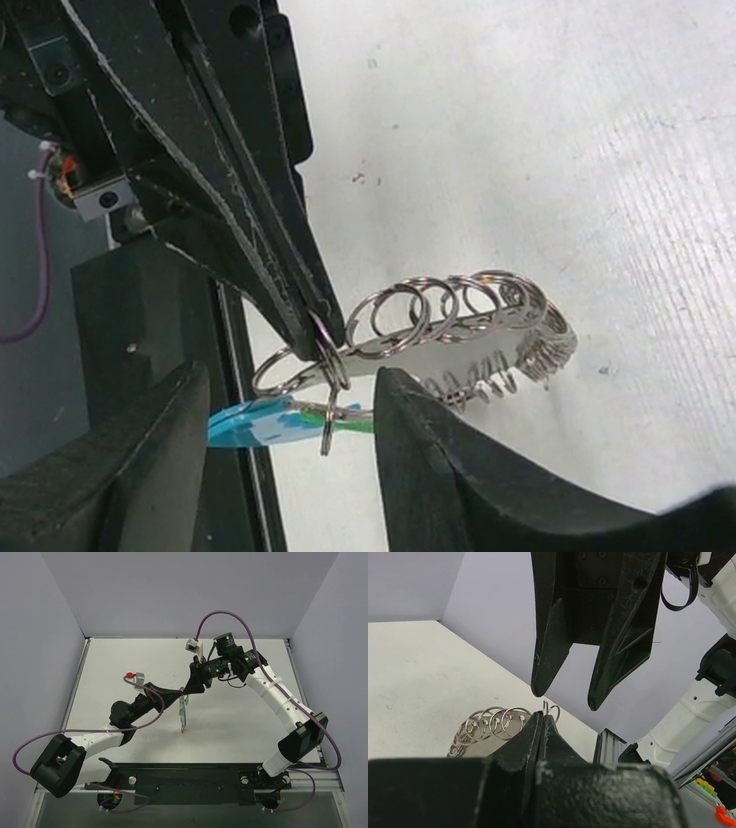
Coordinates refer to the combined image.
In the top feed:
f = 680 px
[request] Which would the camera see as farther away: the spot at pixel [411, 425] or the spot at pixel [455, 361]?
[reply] the spot at pixel [455, 361]
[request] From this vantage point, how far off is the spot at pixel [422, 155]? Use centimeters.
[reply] 46cm
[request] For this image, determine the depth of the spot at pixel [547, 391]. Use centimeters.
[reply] 40cm
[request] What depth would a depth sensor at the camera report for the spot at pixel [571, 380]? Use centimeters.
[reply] 40cm
